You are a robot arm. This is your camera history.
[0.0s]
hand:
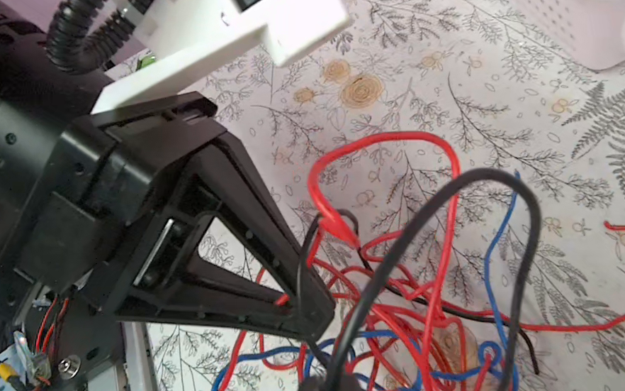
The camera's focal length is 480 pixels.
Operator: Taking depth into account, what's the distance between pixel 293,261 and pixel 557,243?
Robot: About 0.20 m apart.
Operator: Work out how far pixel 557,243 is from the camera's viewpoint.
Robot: 0.30 m or so.
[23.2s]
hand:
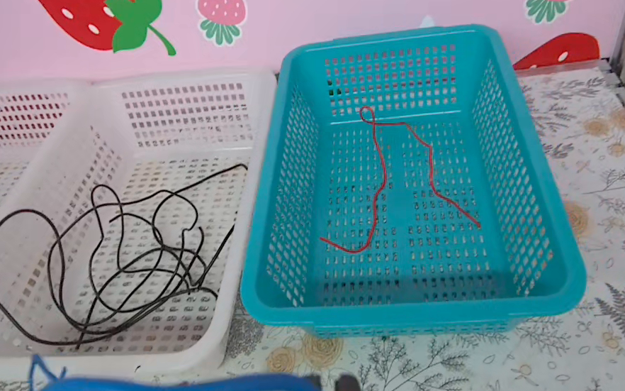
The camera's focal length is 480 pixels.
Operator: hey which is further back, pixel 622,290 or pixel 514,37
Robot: It's pixel 514,37.
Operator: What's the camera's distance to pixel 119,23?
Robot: Depth: 0.65 m.
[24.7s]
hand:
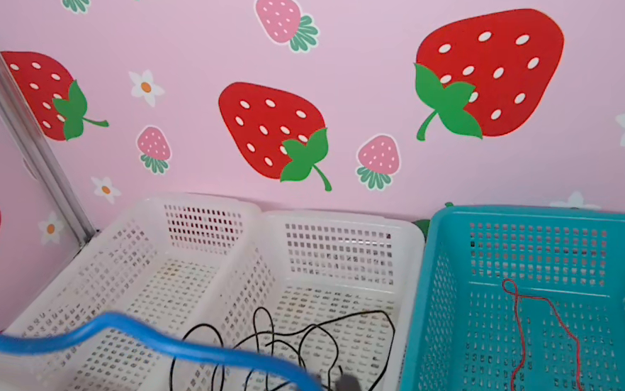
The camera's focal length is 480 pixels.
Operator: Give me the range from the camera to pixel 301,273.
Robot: Roughly 0.75 m.
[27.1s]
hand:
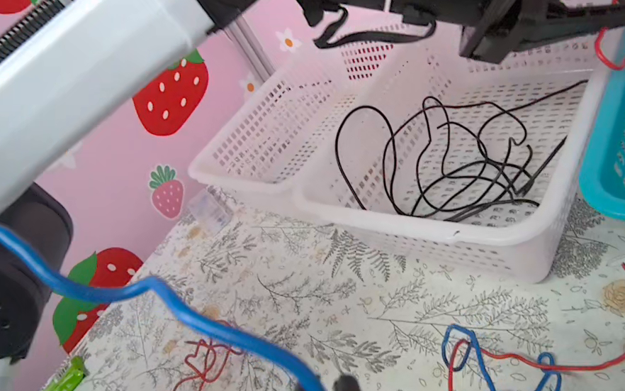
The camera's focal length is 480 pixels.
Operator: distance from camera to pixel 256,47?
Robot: The depth is 1.00 m.
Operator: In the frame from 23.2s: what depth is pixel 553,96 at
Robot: Around 0.60 m.
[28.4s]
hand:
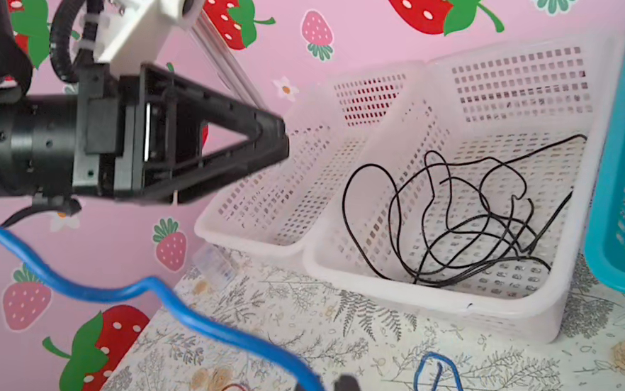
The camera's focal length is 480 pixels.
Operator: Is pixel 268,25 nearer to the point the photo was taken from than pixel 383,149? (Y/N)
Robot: N
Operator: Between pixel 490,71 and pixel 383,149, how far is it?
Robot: About 0.17 m apart.
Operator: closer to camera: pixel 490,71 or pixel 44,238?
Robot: Pixel 490,71 is closest.
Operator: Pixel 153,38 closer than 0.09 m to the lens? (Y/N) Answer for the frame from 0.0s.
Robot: N
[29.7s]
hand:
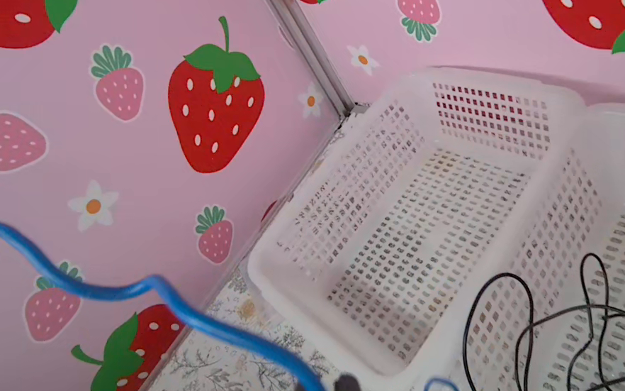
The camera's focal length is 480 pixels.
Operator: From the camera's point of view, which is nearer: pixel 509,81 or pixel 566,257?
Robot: Pixel 566,257, by the look of it.
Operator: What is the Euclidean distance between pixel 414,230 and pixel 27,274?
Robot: Around 0.49 m, point to point.
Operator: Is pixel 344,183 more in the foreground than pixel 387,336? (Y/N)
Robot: N
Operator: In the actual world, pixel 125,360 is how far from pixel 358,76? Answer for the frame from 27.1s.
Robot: Looks like 0.53 m.
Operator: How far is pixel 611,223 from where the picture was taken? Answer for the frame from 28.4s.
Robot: I'd estimate 0.34 m.
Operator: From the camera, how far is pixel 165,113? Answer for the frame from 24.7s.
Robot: 0.80 m.
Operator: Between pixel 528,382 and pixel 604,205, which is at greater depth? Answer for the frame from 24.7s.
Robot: I think pixel 604,205.
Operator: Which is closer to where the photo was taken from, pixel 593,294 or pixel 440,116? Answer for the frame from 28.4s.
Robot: Pixel 593,294 is closest.
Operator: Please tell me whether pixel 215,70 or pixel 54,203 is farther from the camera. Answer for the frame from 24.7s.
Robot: Pixel 54,203 is further.
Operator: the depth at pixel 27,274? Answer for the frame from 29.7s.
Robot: Approximately 0.63 m.
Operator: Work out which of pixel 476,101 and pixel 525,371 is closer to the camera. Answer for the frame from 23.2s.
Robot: It looks like pixel 525,371 is nearer.
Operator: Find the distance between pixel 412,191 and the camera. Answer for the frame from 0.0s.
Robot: 0.35 m or so.
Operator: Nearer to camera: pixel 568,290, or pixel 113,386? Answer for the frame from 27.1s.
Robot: Should be pixel 568,290.
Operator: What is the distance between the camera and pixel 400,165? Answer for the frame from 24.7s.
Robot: Somewhere near 0.72 m.
